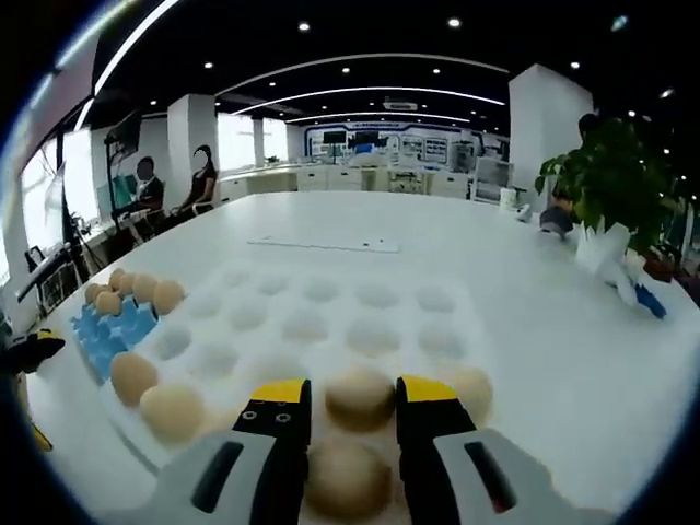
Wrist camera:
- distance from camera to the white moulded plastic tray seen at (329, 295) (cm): 21.2
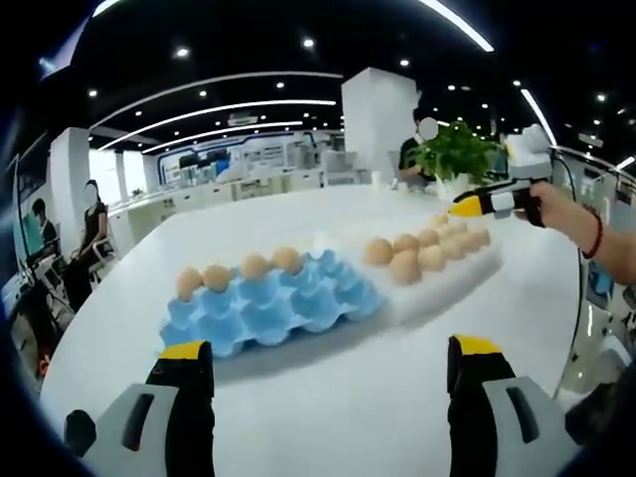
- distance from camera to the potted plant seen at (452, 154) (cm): 63.1
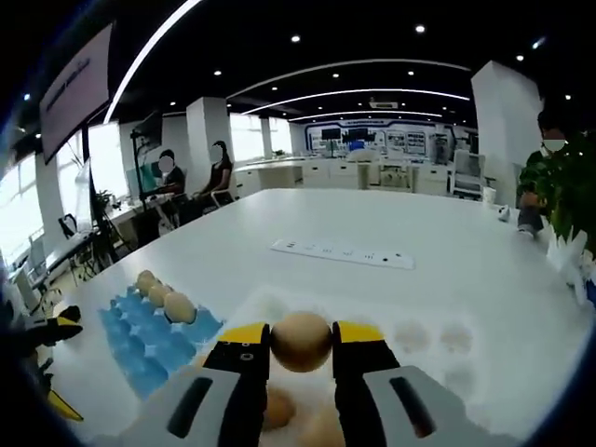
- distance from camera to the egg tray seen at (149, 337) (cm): 16.5
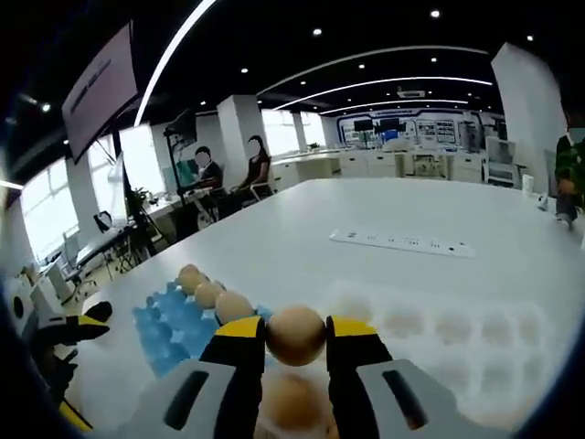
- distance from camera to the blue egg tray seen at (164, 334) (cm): 17.1
